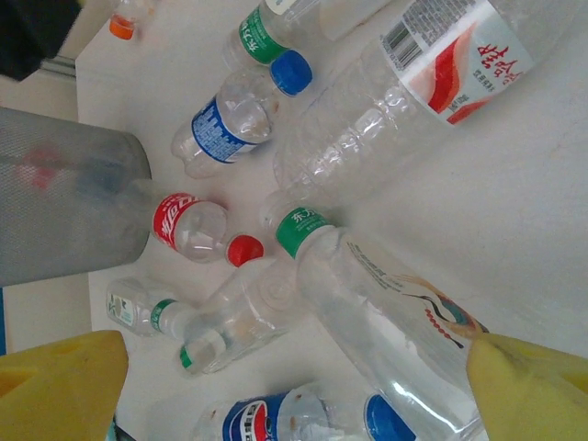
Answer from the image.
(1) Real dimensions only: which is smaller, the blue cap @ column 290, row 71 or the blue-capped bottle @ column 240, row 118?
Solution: blue cap
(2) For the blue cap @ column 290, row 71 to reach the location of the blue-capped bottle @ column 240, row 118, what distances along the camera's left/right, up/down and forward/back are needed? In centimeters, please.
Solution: 4.2 to the left, then 2.9 down, then 2.5 forward
